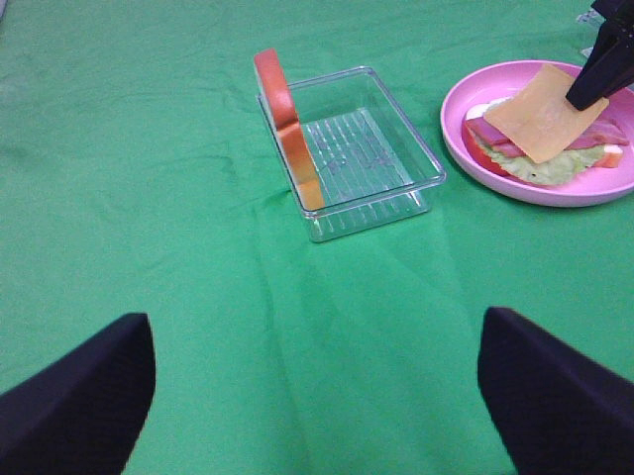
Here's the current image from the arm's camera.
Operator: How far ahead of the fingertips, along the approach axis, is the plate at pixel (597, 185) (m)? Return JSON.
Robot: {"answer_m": 0.340}
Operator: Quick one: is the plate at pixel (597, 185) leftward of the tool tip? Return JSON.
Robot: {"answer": false}
